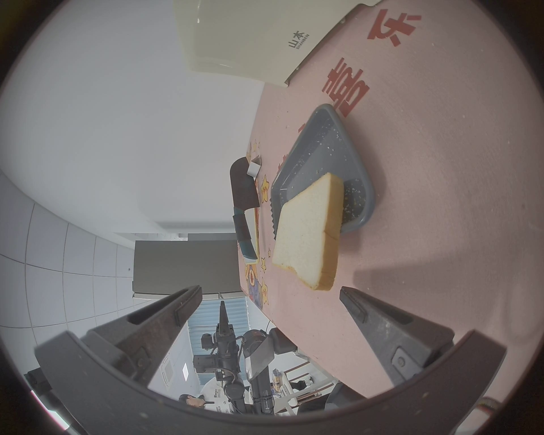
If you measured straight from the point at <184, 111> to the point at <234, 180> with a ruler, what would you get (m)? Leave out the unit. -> 0.312
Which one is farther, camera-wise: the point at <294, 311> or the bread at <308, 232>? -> point at <294, 311>
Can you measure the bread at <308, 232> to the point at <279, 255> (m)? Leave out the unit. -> 0.059
